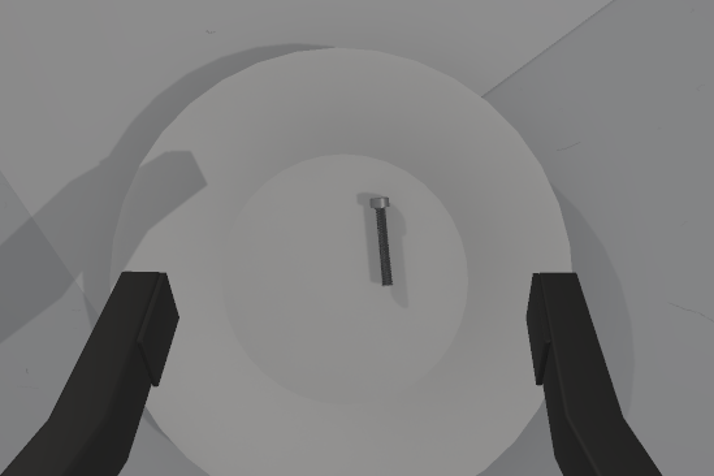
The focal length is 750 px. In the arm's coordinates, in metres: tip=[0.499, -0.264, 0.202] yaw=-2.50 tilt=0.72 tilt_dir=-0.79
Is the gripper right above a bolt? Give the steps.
Bolt: at (383, 237)
Where the gripper would land if lowered straight down: (418, 256)
Error right in the picture ≈ -0.010 m
Error up in the picture ≈ 0.006 m
Picture right, in the arm's axes = (cos(yaw), sin(yaw)) = (cos(-2.50), sin(-2.50)) = (-0.801, -0.598)
Picture up, in the arm's axes = (-sin(yaw), cos(yaw)) = (0.598, -0.801)
Move = error right × picture right + error up × picture up = -0.010 × (-0.801, -0.598) + 0.006 × (0.598, -0.801) = (0.012, 0.001) m
New position = tip + move = (0.499, -0.264) + (0.012, 0.001) = (0.511, -0.263) m
Length of the move = √(0.012² + 0.001²) = 0.012 m
Lined up (within 0.02 m)? 0.012 < 0.02, so yes
